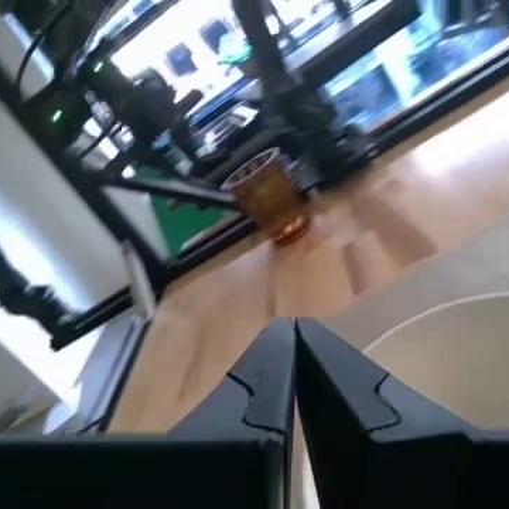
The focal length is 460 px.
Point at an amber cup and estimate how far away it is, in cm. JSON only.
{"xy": [260, 184], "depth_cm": 62.0}
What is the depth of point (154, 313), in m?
0.742
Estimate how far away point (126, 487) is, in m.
0.035
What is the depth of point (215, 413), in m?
0.063
